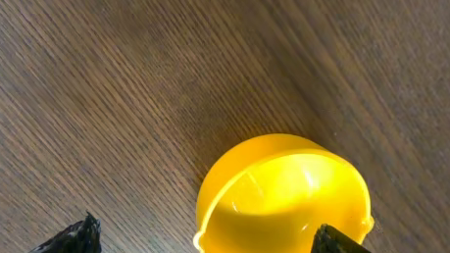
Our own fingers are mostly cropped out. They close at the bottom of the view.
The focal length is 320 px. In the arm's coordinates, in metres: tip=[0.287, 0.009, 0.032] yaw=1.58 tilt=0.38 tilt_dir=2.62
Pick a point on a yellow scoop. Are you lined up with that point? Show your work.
Yellow scoop: at (281, 187)
Where the gripper would land: (198, 217)
Offset right in the picture ≈ 0.041 m
Offset up in the picture ≈ 0.002 m
Picture right, in the arm's axes = (cos(yaw), sin(yaw)) = (cos(1.58), sin(1.58)) = (-0.009, 1.000)
Picture up, in the arm's axes = (-sin(yaw), cos(yaw)) = (-1.000, -0.009)
Move = offset right * picture right + offset up * picture up = 0.041 * (-0.009, 1.000) + 0.002 * (-1.000, -0.009) = (-0.002, 0.041) m
New position = tip + move = (0.287, 0.009) + (-0.002, 0.041) = (0.285, 0.050) m
Length of the move = sqrt((-0.002)^2 + 0.041^2) = 0.041 m
Lined up (within 0.02 m)? 0.041 >= 0.02, so no
